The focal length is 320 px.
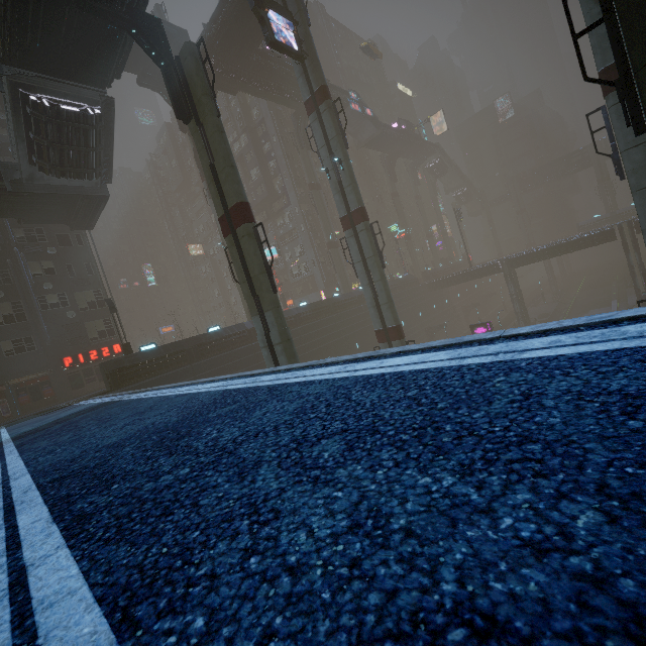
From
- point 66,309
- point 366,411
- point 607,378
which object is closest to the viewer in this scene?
point 607,378

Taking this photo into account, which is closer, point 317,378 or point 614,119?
point 317,378

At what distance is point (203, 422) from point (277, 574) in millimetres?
3019

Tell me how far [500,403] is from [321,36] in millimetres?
91992

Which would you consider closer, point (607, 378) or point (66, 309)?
point (607, 378)

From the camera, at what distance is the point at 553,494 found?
1.13m

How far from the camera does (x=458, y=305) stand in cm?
6600

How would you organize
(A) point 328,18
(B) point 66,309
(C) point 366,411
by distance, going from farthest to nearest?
(A) point 328,18 > (B) point 66,309 > (C) point 366,411

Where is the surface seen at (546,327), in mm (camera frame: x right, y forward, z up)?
(2208, 3189, -45)

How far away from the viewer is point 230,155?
15969mm

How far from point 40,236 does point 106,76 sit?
17593 millimetres

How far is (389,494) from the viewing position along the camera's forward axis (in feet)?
4.66

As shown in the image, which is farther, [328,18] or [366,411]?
[328,18]

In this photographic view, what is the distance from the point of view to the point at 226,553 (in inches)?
53.7

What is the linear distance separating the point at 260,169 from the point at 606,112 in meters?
49.2

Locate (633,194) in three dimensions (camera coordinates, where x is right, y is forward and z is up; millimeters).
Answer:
(13828, 14391, 5734)

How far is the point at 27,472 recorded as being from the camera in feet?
13.7

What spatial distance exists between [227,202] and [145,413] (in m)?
12.9

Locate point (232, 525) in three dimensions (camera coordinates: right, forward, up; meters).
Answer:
(-0.44, 1.56, -0.98)

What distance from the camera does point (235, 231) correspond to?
16453 millimetres

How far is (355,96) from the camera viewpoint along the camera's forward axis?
4809cm

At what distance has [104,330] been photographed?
31.9m

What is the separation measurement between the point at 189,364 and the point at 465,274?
44.5 metres
